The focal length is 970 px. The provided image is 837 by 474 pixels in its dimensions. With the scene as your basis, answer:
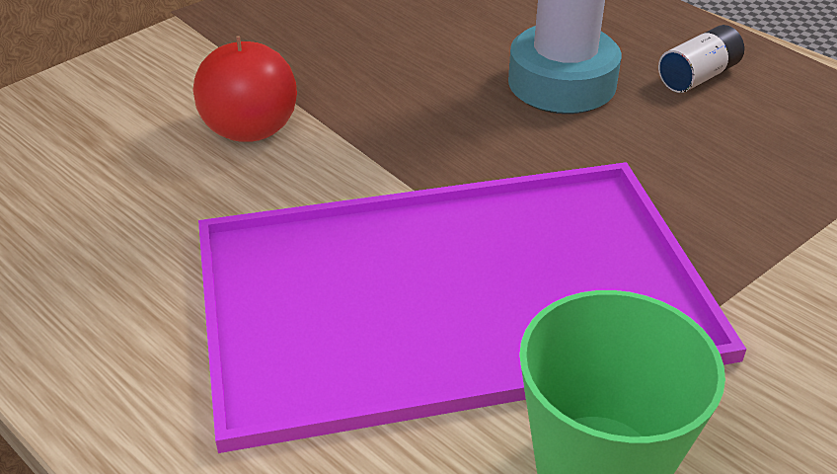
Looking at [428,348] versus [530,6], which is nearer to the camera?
[428,348]

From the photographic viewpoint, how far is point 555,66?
69.0 centimetres

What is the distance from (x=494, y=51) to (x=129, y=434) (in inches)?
16.96

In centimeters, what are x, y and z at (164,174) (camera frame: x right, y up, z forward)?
(-17.1, 4.2, 65.2)

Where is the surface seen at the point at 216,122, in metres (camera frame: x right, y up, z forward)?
(-0.135, 0.076, 0.649)

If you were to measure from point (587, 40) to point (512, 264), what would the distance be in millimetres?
198

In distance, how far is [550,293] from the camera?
560 millimetres

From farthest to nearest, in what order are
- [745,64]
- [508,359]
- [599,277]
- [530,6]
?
[530,6], [745,64], [599,277], [508,359]

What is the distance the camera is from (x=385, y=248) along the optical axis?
590 mm

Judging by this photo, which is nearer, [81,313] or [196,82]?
[81,313]

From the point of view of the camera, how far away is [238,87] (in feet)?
2.08

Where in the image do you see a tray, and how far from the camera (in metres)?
(419, 297), 0.558 metres

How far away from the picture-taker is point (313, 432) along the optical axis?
1.588 ft

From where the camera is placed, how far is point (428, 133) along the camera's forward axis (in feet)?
2.25

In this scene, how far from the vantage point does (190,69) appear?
0.75 meters

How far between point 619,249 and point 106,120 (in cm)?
37.6

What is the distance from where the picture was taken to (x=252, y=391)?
505 millimetres

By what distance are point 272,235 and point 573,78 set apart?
243mm
